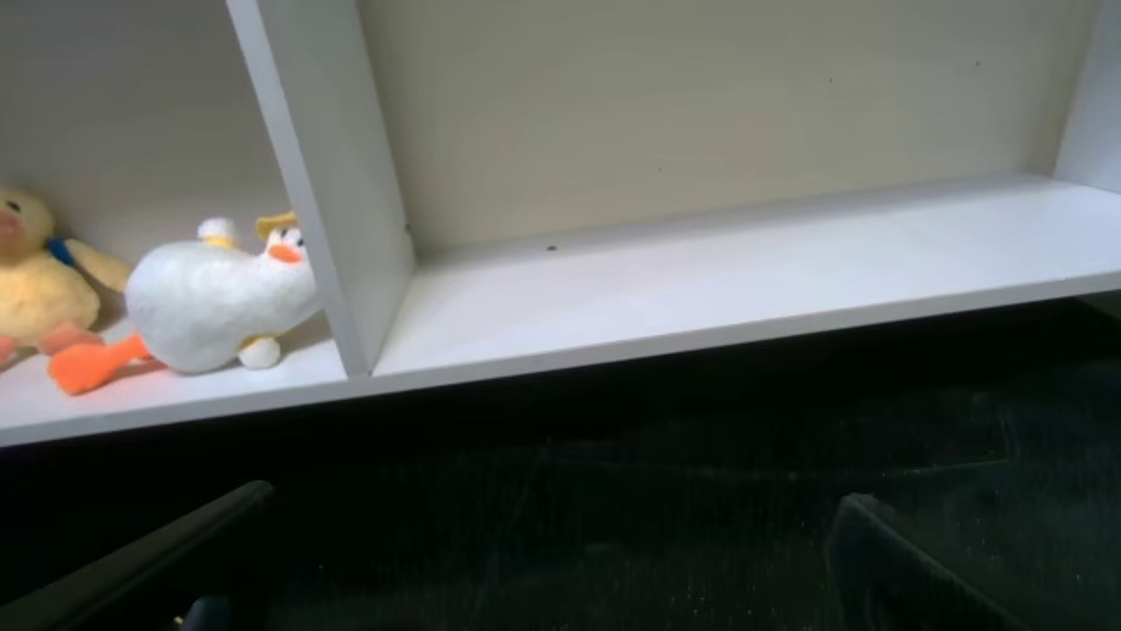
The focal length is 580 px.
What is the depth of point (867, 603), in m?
0.085
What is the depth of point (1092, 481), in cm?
29.6
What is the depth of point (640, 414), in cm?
39.7
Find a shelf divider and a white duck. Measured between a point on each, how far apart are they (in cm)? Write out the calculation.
Shelf divider: at (324, 176), depth ≈ 29.1 cm
White duck: at (219, 304), depth ≈ 31.4 cm
Difference across the image ≈ 9.3 cm
Depth difference = 31.4 - 29.1 = 2.3 cm
Total distance = √(difference across the image² + depth difference²) = √(9.3² + 2.3²) = 9.6 cm
